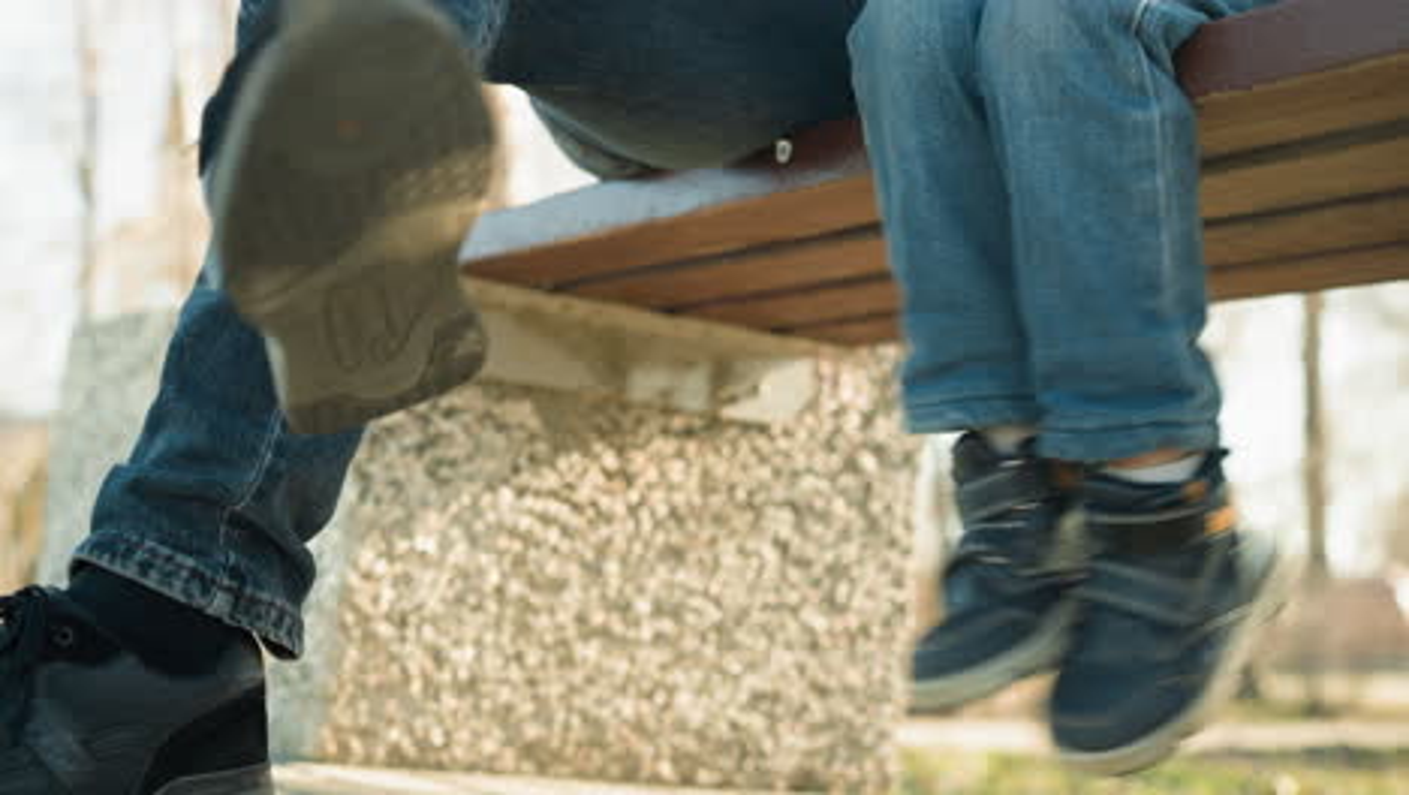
Prompt: How much is the width of the sneaker velcro strap at (1139, 591)?
a) 0.6 centimetres b) 0.3 centimetres c) 1.2 centimetres d) 2.4 centimetres
Response: d

